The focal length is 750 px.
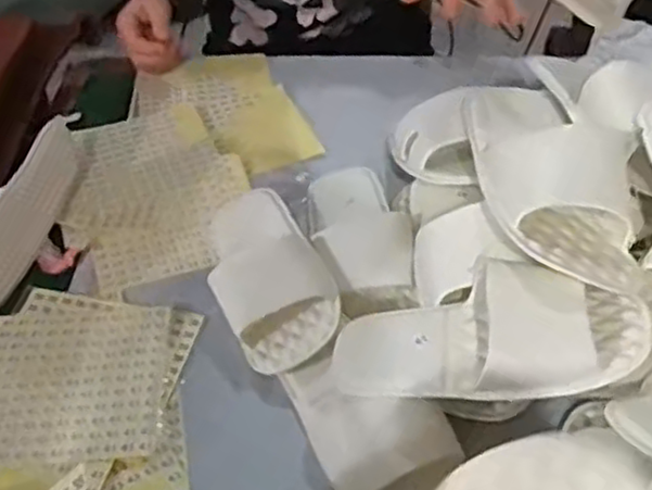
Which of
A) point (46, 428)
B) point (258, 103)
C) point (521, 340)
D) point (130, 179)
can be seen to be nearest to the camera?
point (521, 340)

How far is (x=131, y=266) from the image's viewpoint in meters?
0.75

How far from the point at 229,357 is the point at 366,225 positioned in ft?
0.58

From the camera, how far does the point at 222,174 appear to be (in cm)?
84.8

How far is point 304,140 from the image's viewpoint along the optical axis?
2.901 ft

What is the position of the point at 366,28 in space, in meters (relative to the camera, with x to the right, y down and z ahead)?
(0.058, -0.310, 1.110)

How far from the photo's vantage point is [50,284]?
735mm

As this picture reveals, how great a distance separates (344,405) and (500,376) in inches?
5.16

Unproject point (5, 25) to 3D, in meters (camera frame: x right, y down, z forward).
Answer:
(-0.397, -0.270, 0.960)

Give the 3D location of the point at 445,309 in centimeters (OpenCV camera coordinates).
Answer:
(9.4, 5.1, 59.0)

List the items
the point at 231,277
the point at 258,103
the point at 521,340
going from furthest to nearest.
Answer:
the point at 258,103
the point at 231,277
the point at 521,340

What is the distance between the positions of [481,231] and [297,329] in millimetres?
177

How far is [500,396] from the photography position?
520mm

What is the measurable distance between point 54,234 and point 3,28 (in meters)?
0.32

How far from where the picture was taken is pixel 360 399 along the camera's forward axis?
572mm

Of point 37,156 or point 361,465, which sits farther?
point 37,156

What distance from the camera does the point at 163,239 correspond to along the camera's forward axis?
77.6 cm

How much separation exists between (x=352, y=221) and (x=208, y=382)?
201 millimetres

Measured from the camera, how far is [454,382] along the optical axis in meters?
0.54

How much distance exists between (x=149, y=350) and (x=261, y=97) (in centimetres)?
40.0

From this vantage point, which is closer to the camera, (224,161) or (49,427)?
(49,427)

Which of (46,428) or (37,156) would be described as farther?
(37,156)

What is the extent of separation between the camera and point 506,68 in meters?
1.02
